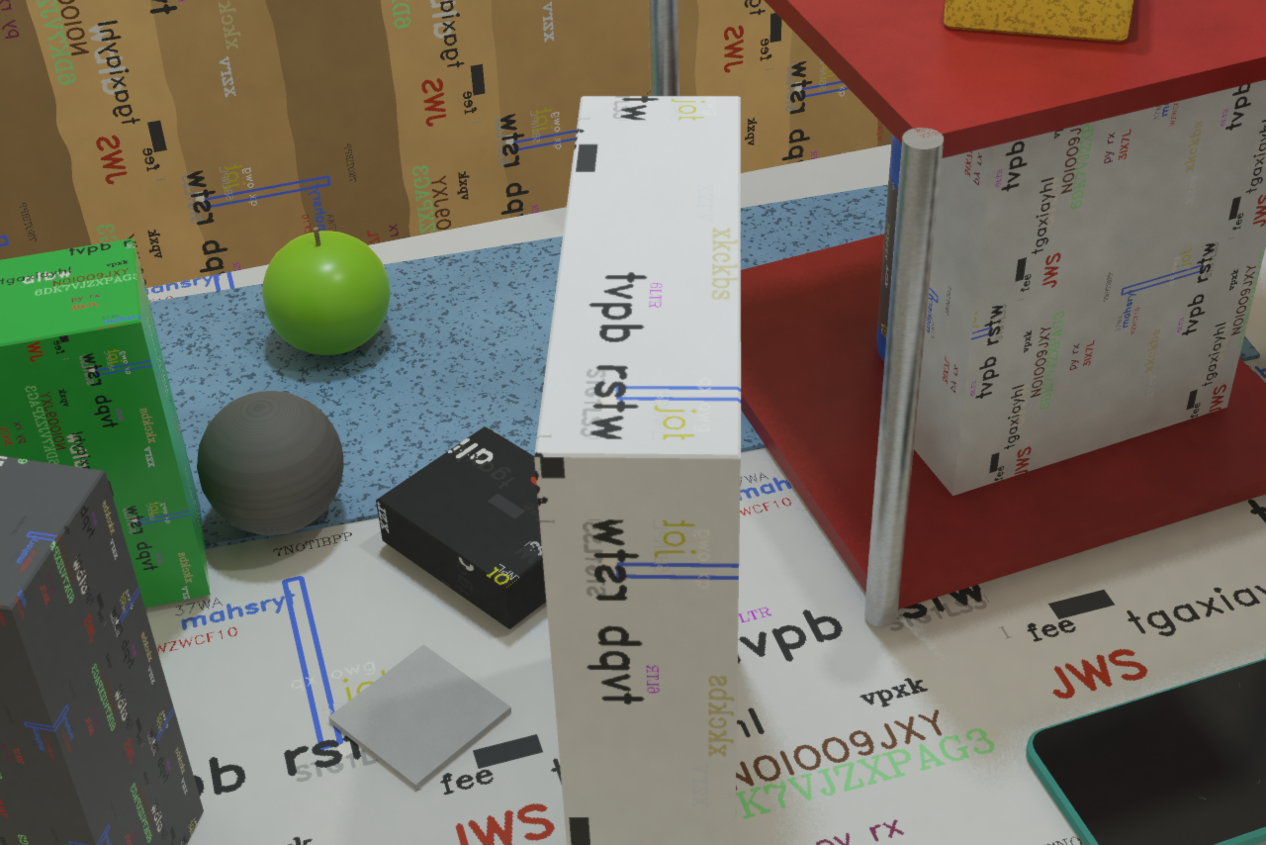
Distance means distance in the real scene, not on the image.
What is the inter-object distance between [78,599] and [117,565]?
2.7 cm

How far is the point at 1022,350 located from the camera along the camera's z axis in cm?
80.0

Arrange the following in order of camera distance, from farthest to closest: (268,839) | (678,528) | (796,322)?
(796,322) → (268,839) → (678,528)

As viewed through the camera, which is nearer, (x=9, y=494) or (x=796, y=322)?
(x=9, y=494)

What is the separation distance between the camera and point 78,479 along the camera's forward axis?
0.608m

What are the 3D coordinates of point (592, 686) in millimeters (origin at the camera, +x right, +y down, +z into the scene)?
(-12, 78, 538)

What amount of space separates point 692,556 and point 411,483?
35.4 cm

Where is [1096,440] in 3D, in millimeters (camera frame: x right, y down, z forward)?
(220, 9, 859)

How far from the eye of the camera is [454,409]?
917 mm

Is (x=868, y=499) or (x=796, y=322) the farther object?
(x=796, y=322)

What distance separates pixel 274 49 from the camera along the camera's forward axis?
1321 mm

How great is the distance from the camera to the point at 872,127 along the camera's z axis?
5.006 feet

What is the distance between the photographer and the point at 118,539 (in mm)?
627

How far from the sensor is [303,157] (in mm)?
1383

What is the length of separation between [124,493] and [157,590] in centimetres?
6.0

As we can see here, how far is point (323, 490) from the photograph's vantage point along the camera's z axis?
2.703 ft

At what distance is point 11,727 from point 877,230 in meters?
0.586
